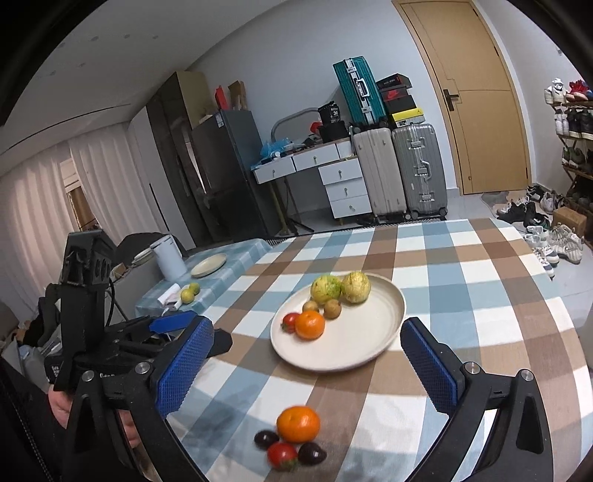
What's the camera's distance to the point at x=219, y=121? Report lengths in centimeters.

182.1cm.

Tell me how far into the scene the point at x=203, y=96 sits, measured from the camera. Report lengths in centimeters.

208.1cm.

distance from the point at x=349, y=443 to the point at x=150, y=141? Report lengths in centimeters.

360.0cm.

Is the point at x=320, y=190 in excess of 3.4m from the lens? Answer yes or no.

No.

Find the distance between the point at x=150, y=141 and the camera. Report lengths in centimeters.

232.6cm.

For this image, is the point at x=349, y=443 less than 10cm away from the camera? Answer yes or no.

No.

